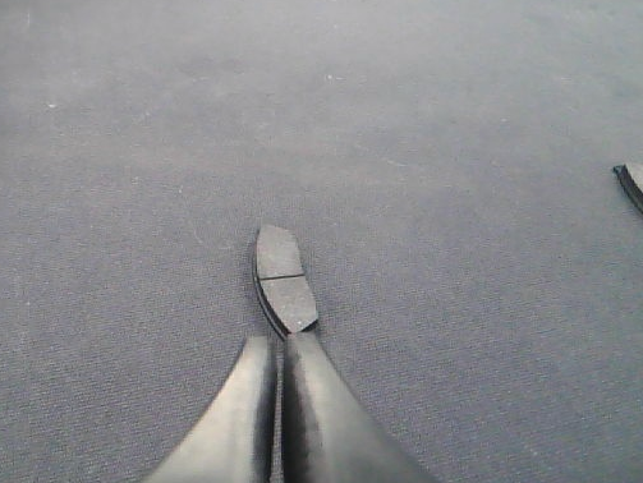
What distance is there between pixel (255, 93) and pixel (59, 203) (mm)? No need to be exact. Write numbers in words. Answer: two hundred thirty-two millimetres
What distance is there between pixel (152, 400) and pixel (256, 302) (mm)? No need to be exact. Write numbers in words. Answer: ninety-eight millimetres
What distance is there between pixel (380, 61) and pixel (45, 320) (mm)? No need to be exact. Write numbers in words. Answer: four hundred fifty-eight millimetres
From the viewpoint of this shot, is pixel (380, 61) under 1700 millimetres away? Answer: yes
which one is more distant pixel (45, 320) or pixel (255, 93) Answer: pixel (255, 93)
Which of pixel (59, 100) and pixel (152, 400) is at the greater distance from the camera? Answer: pixel (59, 100)
